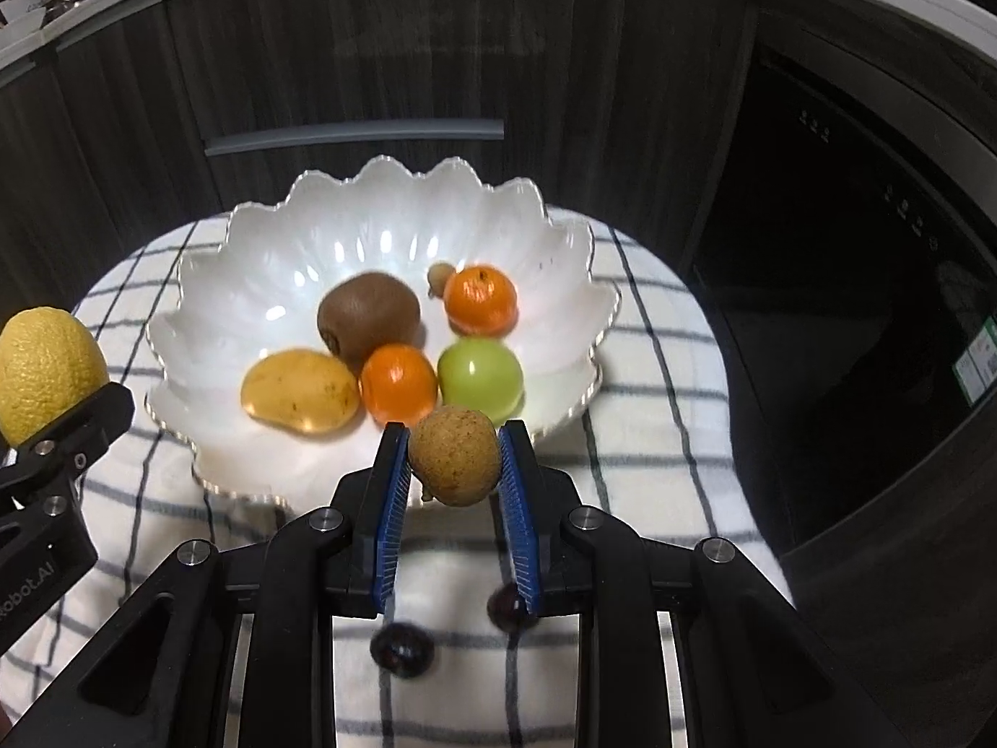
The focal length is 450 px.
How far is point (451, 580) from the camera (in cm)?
19.9
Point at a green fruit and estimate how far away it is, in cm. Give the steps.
Location: (480, 373)
Opposite edges: (439, 358), (522, 392)
Span in the image = √((522 − 439)² + (392 − 358)²) = 90 px
True span ≈ 4.8 cm
Depth = focal length × true span / span in the image = 450 × 4.8 / 90 = 24.0 cm
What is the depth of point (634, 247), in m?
0.377
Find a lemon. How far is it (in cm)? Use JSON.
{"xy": [71, 367], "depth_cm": 10.8}
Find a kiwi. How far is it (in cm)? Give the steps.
Location: (372, 311)
Opposite edges: (323, 340), (413, 292)
Span in the image = √((413 − 323)² + (340 − 292)²) = 102 px
True span ≈ 6.2 cm
Depth = focal length × true span / span in the image = 450 × 6.2 / 102 = 27.4 cm
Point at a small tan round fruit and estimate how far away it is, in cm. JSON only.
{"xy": [452, 451], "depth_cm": 10.7}
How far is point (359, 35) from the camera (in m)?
0.598
